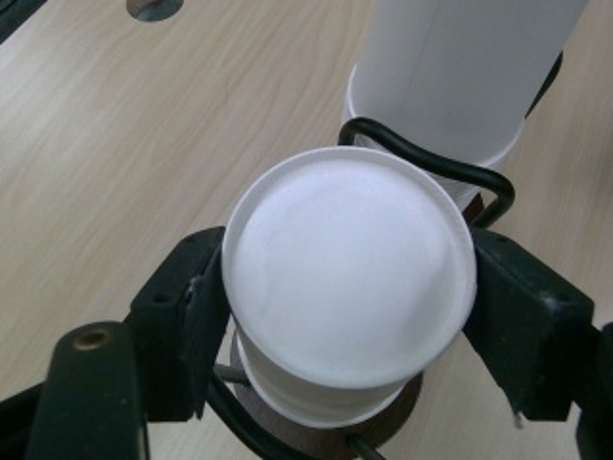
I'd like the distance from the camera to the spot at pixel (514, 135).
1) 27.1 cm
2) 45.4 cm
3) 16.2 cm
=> 3
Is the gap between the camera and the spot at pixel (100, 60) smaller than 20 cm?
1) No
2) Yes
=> 1
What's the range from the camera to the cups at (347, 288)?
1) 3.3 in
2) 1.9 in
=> 1
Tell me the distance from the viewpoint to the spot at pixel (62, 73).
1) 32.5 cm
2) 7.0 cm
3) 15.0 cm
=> 1
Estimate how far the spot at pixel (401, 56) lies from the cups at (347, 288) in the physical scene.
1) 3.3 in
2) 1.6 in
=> 1
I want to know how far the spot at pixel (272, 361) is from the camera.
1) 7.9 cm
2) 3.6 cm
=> 1
